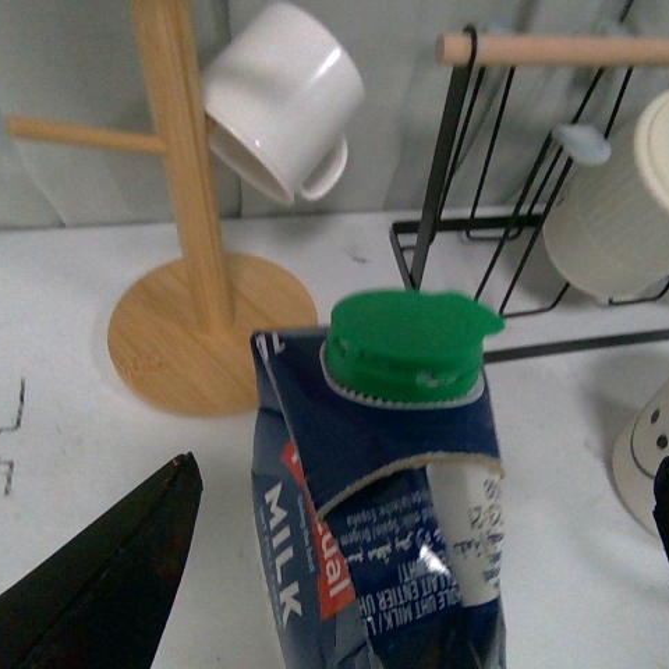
Keeping the wooden stand @ (181, 326) where it is, which way must the green cap @ (399, 344) be moved to reach it, right or left?
=> Left
Which vertical direction in the image leads the gripper toward the green cap @ (399, 344)?
=> Up
Camera-relative depth: does the wooden stand @ (181, 326) move closer or farther to get to the green cap @ (399, 344)?
=> Closer
